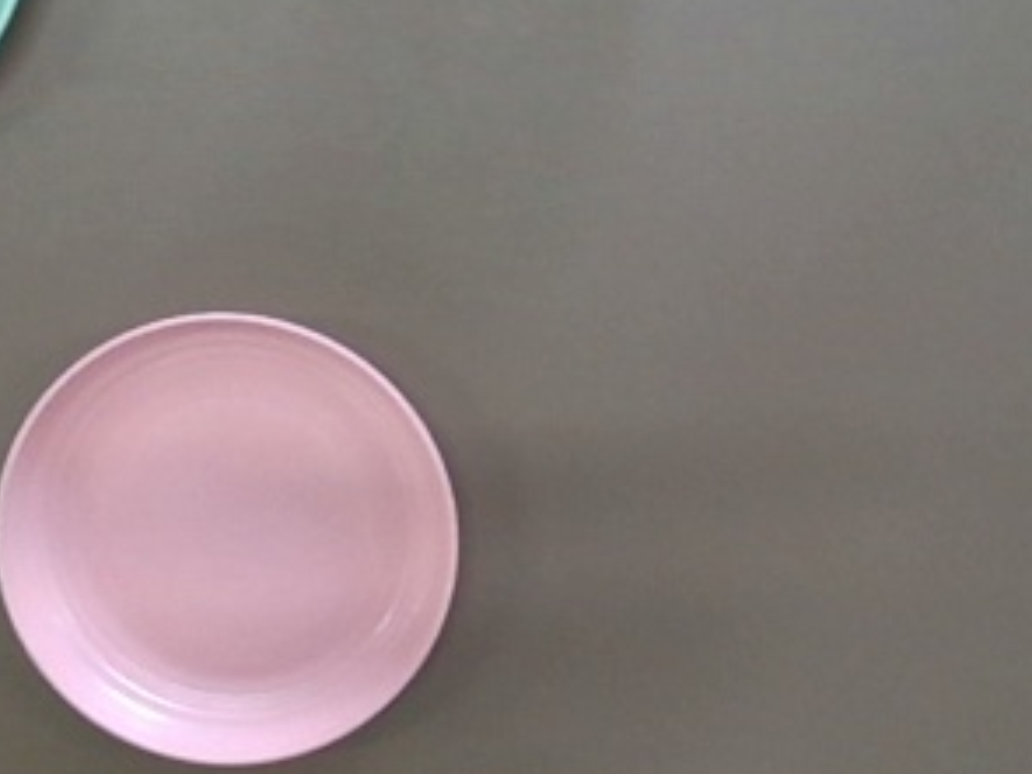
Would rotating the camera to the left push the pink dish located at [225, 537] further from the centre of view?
no

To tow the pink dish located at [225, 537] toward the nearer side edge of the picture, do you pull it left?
yes

